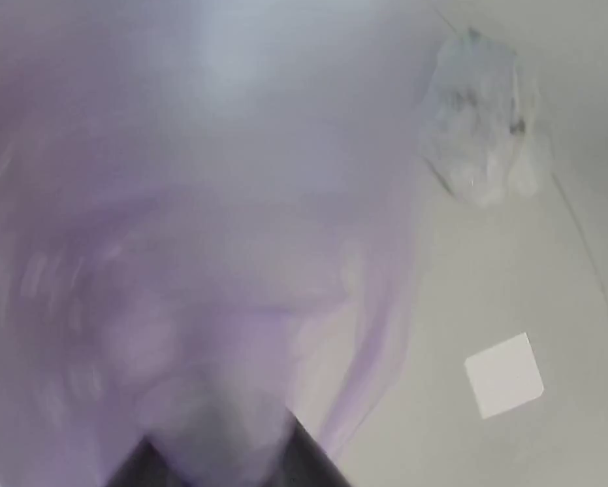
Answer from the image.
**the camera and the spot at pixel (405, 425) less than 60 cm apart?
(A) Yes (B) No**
A

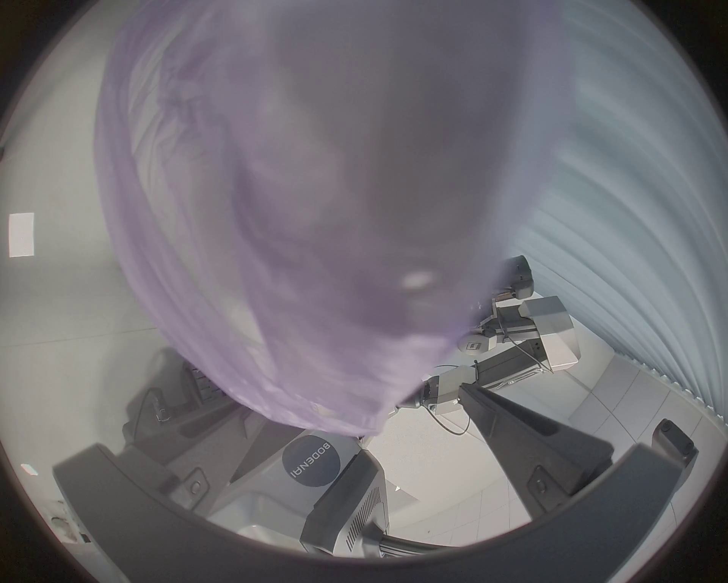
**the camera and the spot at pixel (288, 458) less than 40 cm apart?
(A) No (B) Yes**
B

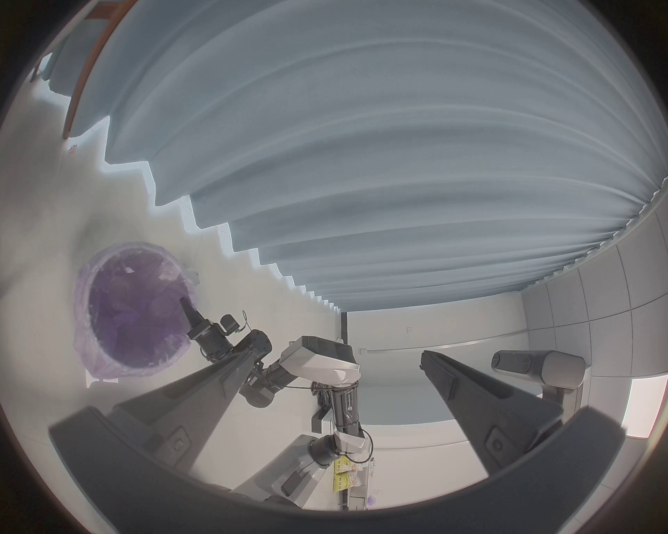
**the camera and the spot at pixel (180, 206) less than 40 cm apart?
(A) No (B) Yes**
A

